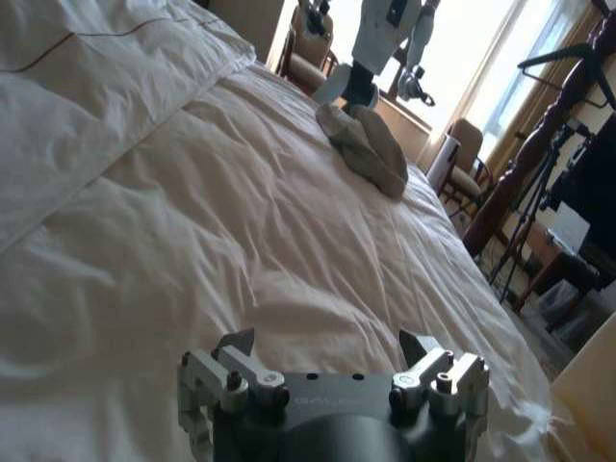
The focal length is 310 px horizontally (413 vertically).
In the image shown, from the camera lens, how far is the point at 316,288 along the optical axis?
59.2 cm

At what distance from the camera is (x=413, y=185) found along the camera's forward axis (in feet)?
4.621

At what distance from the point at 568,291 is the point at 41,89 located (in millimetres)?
4480

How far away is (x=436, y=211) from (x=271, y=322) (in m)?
1.032

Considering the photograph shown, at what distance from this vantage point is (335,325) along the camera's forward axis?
53.3 cm

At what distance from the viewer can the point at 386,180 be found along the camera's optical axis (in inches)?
45.04

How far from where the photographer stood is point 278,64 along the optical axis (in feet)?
10.246

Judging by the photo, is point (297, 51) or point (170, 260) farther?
point (297, 51)

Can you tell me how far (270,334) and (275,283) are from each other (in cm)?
8.8

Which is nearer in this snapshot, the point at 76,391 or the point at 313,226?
the point at 76,391

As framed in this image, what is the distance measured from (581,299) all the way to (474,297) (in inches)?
137.86

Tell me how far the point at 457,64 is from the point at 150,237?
4.791m

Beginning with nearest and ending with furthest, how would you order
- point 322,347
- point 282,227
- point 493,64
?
point 322,347, point 282,227, point 493,64

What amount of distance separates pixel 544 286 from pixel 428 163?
1.918 meters

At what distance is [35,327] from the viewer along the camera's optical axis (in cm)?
31.9

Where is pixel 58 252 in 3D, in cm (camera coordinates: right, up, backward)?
(-30.9, -1.8, -37.5)

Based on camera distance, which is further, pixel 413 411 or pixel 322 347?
pixel 322 347

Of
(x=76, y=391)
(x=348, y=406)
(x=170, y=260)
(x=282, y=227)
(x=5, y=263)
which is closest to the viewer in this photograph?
(x=348, y=406)

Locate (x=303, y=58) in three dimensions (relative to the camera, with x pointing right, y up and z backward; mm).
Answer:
(-103, 1445, -3437)

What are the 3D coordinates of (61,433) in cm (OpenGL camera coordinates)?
(-22.7, -13.6, -27.8)

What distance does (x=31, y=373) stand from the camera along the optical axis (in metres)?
0.295

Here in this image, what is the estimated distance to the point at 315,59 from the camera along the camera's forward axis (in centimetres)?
343.1

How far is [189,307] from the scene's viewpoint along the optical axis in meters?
0.411
